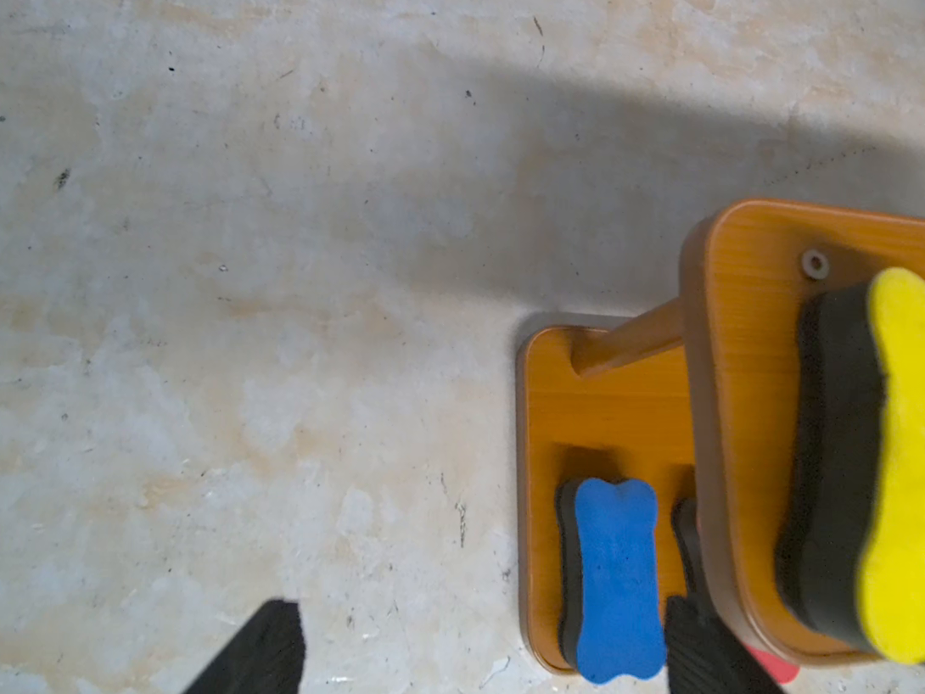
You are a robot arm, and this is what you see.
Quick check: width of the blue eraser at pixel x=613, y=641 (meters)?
Probably around 0.037 meters.
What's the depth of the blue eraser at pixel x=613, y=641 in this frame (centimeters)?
It's roughly 21.7 centimeters from the lens.
